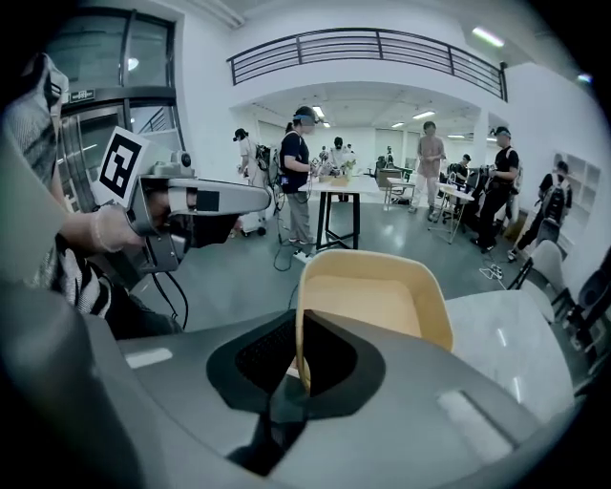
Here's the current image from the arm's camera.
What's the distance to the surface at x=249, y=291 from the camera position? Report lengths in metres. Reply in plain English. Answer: In camera coordinates, the surface at x=249, y=291 has a depth of 1.24 m.
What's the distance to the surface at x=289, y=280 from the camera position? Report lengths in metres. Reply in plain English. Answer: In camera coordinates, the surface at x=289, y=280 has a depth of 1.31 m.
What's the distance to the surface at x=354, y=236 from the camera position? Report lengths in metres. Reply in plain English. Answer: In camera coordinates, the surface at x=354, y=236 has a depth of 1.38 m.
